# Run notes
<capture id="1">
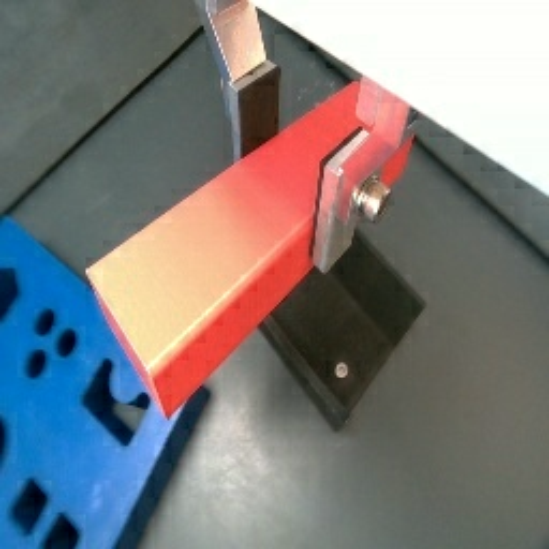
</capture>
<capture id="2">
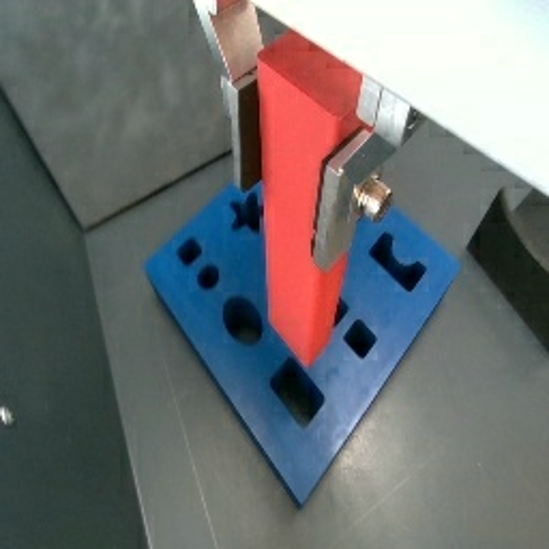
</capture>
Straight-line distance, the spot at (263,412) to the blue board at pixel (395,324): 0.135 m.
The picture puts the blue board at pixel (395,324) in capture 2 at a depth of 0.307 m.
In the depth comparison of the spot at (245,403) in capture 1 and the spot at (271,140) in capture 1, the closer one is the spot at (271,140) in capture 1.
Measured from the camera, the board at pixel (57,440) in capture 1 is 0.253 m away.
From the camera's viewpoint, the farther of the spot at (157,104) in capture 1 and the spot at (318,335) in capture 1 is the spot at (157,104) in capture 1.
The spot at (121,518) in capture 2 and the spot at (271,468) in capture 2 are 0.131 m apart.
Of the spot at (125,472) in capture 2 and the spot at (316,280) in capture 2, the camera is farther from the spot at (125,472) in capture 2.
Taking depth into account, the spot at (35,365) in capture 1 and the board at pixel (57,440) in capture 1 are 0.058 m apart.
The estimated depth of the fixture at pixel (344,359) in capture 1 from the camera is 0.294 m.
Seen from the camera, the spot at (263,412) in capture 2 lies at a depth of 0.281 m.
